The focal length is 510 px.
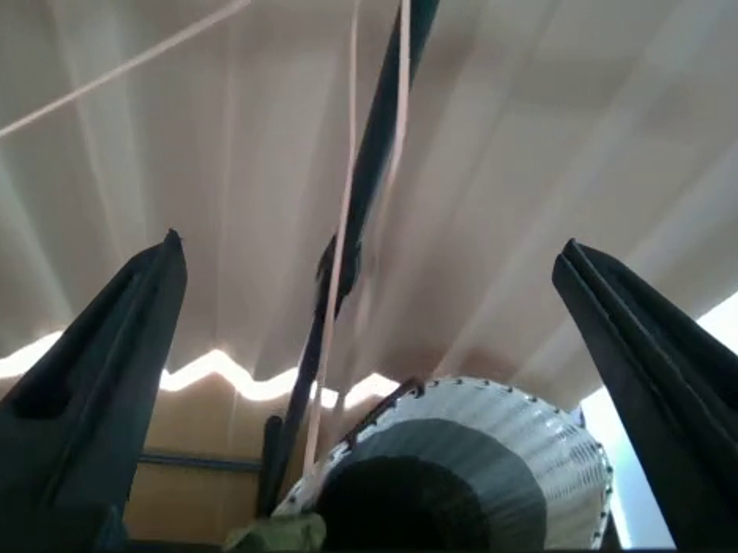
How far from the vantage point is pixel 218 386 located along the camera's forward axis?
1.061 meters

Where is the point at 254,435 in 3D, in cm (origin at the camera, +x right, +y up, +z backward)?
(-23.1, -32.4, -101.6)

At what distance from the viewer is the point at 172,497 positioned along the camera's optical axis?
92.3 cm

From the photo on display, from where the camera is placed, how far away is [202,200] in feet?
2.473

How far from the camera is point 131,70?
1.883 feet

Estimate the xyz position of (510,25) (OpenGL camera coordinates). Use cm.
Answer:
(16.1, 28.6, -58.5)

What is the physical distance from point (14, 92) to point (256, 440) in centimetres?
73.1

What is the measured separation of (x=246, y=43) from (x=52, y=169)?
1.124 feet

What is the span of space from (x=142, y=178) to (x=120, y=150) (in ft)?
0.180

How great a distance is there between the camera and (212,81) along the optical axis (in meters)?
0.594

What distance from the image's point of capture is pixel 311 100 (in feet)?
2.073

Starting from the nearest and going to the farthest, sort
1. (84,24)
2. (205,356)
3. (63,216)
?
(84,24) < (63,216) < (205,356)

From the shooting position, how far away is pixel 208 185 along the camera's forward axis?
2.388 feet

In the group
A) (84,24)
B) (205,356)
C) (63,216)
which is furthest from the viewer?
(205,356)

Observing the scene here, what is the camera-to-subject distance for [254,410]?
1.047 meters

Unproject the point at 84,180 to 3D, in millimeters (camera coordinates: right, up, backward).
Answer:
(-404, 137, -693)

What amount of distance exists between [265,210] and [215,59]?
261 mm

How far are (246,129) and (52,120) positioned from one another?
0.243 meters

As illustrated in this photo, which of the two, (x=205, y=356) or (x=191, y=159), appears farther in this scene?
(x=205, y=356)

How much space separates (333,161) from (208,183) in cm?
18.5

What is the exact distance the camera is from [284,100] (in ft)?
2.055

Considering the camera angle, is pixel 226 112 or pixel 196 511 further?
pixel 196 511

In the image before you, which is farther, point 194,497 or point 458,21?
point 194,497
